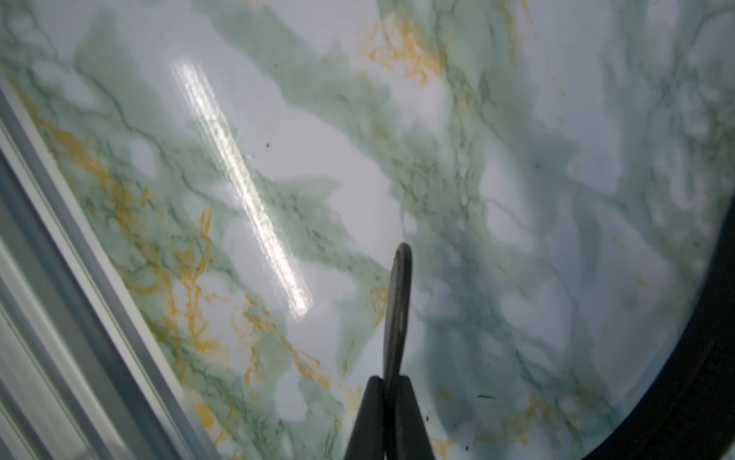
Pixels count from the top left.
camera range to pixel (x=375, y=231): 14cm
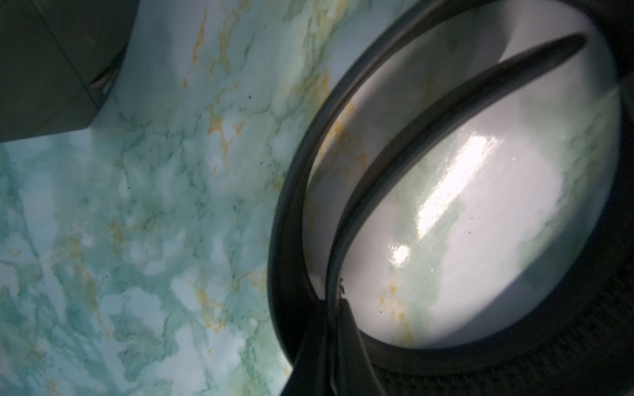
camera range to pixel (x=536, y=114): 8cm
